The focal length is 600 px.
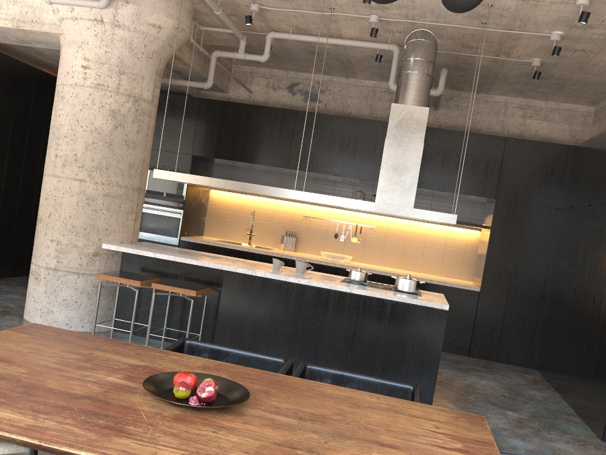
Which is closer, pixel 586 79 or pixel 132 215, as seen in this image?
pixel 132 215

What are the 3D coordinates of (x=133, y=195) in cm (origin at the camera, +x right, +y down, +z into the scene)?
(-183, -34, 646)

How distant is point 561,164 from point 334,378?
5.87m

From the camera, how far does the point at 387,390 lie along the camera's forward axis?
3.29 meters

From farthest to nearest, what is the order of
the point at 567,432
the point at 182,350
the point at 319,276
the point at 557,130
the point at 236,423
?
the point at 557,130, the point at 319,276, the point at 567,432, the point at 182,350, the point at 236,423

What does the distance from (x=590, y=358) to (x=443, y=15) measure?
375 cm

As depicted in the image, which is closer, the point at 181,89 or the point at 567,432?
the point at 567,432

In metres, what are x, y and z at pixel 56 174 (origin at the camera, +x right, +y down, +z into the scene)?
(-2.55, -0.55, 6.18)

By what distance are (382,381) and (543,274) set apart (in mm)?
5422

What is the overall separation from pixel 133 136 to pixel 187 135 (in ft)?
8.37

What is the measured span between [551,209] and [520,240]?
1.89ft

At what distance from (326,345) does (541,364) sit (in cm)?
360

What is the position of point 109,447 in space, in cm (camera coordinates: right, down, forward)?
(-61, 69, 186)

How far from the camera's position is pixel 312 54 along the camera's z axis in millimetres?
8447

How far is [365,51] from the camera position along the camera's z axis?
25.8 ft

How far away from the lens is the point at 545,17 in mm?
5761

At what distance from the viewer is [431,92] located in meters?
7.01

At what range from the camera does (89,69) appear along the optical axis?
240 inches

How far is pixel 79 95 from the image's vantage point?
6.11m

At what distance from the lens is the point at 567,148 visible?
7913 millimetres

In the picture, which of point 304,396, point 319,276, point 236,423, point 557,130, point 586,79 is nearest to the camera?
point 236,423

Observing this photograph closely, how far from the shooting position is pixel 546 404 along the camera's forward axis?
625 centimetres

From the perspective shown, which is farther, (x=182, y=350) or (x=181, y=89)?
(x=181, y=89)
